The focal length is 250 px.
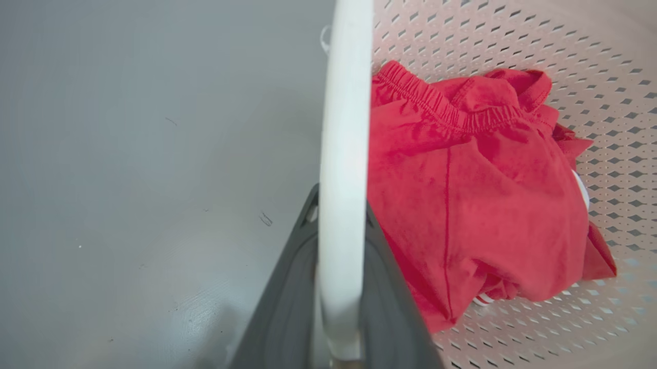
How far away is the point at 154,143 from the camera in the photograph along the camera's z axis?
0.20m

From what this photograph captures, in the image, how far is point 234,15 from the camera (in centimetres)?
22.9

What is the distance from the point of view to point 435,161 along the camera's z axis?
13.9cm

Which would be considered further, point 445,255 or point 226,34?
point 226,34

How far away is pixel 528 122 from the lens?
5.93 inches

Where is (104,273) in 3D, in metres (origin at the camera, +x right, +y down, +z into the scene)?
(-0.173, 0.077, 0.187)

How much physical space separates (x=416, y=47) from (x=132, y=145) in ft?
0.75

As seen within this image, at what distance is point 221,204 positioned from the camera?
213 millimetres

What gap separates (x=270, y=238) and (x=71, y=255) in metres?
0.15

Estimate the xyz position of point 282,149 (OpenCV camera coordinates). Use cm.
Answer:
(-4.1, -2.4, 23.0)

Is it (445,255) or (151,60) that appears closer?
(445,255)

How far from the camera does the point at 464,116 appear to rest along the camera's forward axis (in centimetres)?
15.5

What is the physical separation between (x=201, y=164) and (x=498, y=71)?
9.41 inches

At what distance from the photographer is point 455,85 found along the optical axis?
168 millimetres

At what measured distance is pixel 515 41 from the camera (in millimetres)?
155

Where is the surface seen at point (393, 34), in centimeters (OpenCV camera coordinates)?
(4.1, -8.7, 15.2)

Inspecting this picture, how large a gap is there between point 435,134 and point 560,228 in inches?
3.18

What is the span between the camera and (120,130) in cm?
19.9

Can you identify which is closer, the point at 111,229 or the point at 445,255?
the point at 445,255

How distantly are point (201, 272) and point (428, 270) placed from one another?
0.18 meters

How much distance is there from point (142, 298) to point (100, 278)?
35 mm
